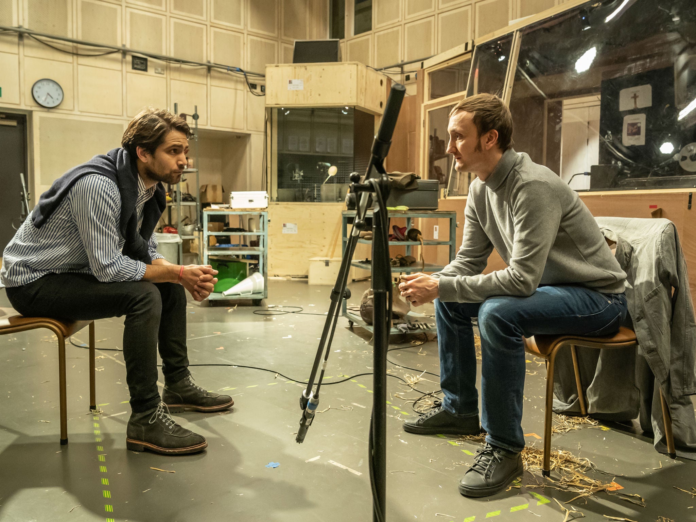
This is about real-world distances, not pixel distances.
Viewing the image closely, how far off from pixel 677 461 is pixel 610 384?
371 millimetres

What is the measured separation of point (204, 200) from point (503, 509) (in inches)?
318

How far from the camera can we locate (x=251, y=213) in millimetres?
4715

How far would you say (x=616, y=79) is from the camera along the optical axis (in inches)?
158

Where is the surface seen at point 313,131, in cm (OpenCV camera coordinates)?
(-45, -170, 680)

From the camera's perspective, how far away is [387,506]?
150cm

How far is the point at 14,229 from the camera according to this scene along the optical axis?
7.55m

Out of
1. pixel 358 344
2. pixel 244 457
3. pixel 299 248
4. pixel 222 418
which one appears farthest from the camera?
pixel 299 248

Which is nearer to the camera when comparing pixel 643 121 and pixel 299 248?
pixel 643 121

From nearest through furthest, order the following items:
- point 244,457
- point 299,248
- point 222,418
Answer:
point 244,457
point 222,418
point 299,248

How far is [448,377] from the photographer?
202 centimetres

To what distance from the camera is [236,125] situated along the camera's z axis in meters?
8.69

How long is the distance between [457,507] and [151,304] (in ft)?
4.00

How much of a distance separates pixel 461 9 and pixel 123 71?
5069 mm

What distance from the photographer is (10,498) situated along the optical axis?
1.52 meters

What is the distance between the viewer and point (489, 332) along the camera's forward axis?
5.39 feet

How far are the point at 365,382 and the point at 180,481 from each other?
3.86 ft

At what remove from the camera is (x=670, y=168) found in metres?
3.47

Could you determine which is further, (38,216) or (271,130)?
(271,130)

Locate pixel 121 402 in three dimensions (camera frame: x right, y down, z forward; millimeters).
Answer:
(-1018, 636, 2322)

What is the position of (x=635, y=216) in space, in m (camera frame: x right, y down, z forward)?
(1.99, -0.31, 3.59)

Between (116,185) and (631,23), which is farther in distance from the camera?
(631,23)

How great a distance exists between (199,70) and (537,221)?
7.88 metres
